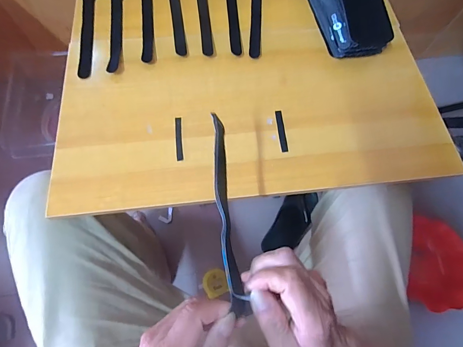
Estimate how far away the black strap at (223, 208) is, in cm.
29.5
